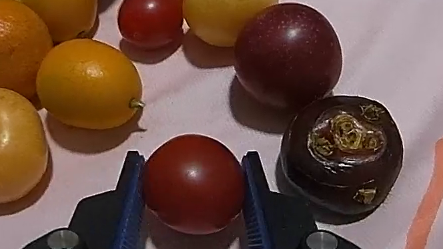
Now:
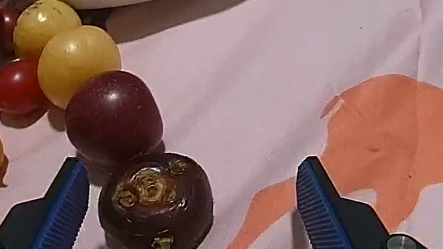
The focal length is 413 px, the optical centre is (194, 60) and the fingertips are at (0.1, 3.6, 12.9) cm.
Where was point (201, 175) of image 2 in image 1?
[391, 122]
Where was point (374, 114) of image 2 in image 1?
out of view
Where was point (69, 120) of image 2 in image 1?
[243, 55]
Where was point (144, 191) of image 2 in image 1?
[342, 138]
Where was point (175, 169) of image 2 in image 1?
[370, 115]
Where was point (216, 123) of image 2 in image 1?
[378, 68]
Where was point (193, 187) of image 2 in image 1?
[391, 133]
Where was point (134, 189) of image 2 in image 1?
[330, 135]
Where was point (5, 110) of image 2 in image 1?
[135, 43]
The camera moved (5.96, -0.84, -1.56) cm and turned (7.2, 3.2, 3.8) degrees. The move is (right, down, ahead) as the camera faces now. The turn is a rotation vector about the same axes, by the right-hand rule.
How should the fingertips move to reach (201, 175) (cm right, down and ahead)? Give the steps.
Match in image 1: (391, 122)
Lens distortion: too large to triangulate
Depth by eye: about 14.3 cm
Right of the camera = (x - centre x) * depth / focal length = (201 - 194) * 14.3 / 413 = 0.2 cm
Down from the camera = (y - centre y) * depth / focal length = (175 - 60) * 14.3 / 413 = 4.0 cm
Offset = (right, down, depth) - fingertips = (0.2, 4.0, 14.3) - (0.1, 3.6, 12.9) = (0.1, 0.4, 1.4) cm
Between the fingers? maybe
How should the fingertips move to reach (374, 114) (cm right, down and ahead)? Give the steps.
Match in image 1: out of view, so can't triangulate
Depth by eye: about 16.1 cm
Right of the camera: about 7.6 cm
Down from the camera: about 2.3 cm
Offset = (right, down, depth) - fingertips = (7.6, 2.3, 16.1) - (0.1, 3.6, 12.9) = (7.5, -1.3, 3.2) cm
Between the fingers? no
